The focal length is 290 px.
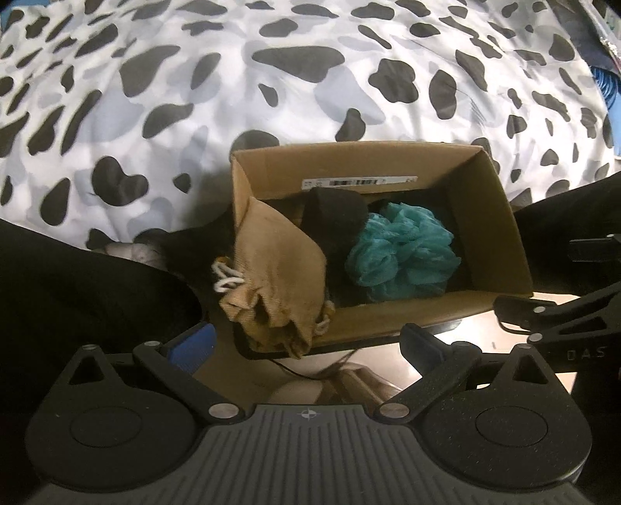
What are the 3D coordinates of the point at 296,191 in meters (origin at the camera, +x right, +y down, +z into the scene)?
(-0.012, -0.070, 0.291)

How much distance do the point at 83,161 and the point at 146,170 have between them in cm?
8.3

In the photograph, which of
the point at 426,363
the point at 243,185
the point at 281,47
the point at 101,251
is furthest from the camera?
the point at 101,251

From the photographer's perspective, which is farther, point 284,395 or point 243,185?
point 284,395

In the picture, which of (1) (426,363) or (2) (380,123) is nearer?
(1) (426,363)

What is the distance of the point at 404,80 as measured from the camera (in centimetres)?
28.9

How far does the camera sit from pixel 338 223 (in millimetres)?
245

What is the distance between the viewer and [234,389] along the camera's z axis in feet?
1.653

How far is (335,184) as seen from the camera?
0.954ft

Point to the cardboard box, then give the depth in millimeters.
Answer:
(481, 217), 274 millimeters

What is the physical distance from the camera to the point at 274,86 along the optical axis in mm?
265

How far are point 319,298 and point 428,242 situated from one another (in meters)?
0.117

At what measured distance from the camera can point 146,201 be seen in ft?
0.936

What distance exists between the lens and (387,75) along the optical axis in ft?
0.943

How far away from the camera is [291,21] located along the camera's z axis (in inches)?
11.98

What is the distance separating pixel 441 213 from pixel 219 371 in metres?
0.476

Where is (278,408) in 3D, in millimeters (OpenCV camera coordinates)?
(-7, 36, 62)

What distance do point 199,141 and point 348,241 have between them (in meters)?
0.176
